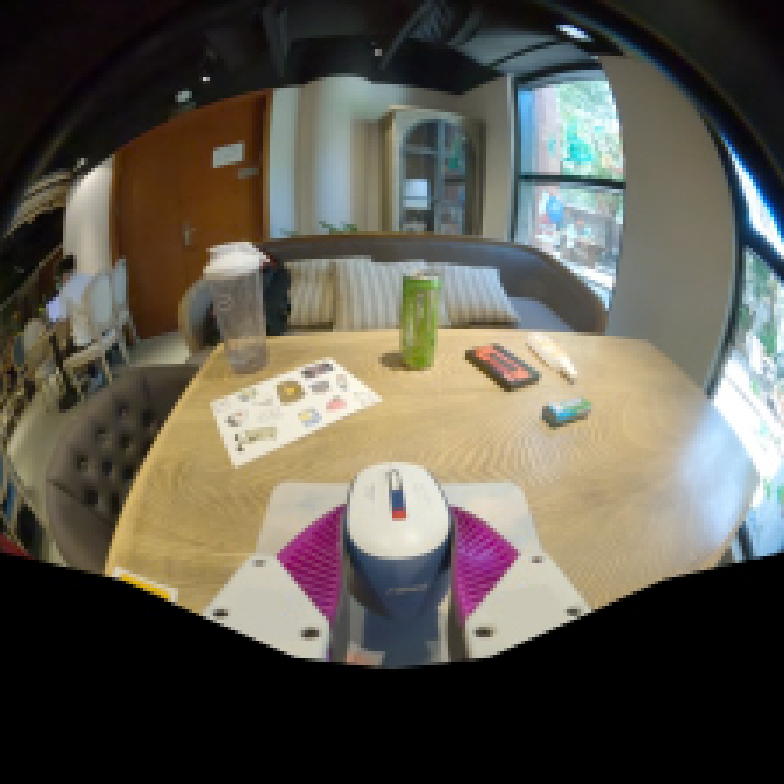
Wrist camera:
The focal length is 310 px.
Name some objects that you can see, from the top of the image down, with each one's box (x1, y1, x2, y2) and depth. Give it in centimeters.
- glass door cabinet: [382, 108, 480, 234], 203.1 cm
- gray sofa: [178, 234, 606, 364], 139.8 cm
- clear plastic shaker bottle: [203, 242, 270, 374], 37.1 cm
- striped pillow: [287, 256, 371, 329], 122.8 cm
- black backpack: [203, 259, 290, 346], 127.8 cm
- striped pillow: [332, 259, 427, 332], 117.2 cm
- striped pillow: [427, 262, 518, 326], 123.8 cm
- green beverage can: [399, 273, 441, 371], 42.1 cm
- white tube: [528, 332, 578, 382], 54.5 cm
- black and red box: [466, 343, 539, 392], 49.4 cm
- white sticker sheet: [210, 357, 382, 469], 38.2 cm
- blue battery: [542, 399, 592, 427], 37.4 cm

